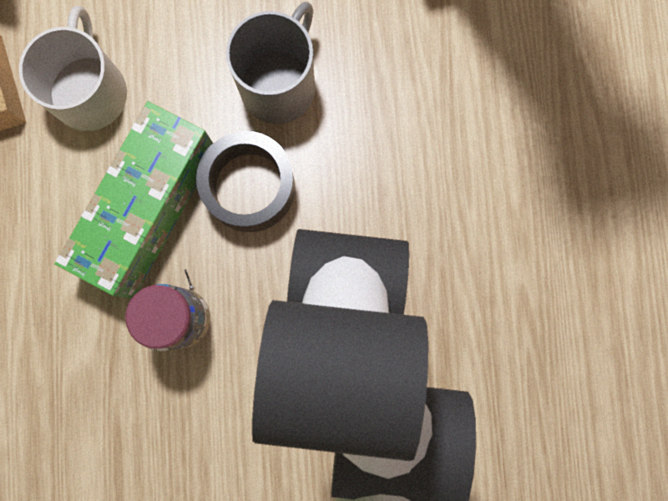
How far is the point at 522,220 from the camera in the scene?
76.0 centimetres

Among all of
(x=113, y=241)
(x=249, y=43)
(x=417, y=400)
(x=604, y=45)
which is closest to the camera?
(x=417, y=400)

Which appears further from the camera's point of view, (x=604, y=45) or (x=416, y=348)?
(x=604, y=45)

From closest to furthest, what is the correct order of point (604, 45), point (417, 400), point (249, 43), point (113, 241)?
1. point (417, 400)
2. point (113, 241)
3. point (249, 43)
4. point (604, 45)

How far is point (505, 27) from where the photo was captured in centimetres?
78.5

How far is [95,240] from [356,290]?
0.332m

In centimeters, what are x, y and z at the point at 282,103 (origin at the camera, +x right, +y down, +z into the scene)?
(-5.3, -15.2, 70.7)

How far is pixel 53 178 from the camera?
765 millimetres

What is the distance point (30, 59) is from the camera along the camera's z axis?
0.712 meters

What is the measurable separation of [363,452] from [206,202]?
15.48 inches

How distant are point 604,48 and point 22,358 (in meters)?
0.737

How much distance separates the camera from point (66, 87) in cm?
77.2

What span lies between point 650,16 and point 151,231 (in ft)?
2.005

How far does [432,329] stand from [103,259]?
35.2cm

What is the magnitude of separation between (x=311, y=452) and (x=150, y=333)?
0.729 feet

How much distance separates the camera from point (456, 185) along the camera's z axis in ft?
2.506

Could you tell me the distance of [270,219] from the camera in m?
0.715

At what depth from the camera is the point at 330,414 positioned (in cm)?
37.4

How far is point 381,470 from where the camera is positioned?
1.477ft

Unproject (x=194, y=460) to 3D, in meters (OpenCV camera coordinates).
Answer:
(-0.149, 0.225, 0.731)

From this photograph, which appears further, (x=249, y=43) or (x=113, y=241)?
(x=249, y=43)

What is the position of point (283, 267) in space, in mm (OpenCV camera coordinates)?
(-56, 19, 754)
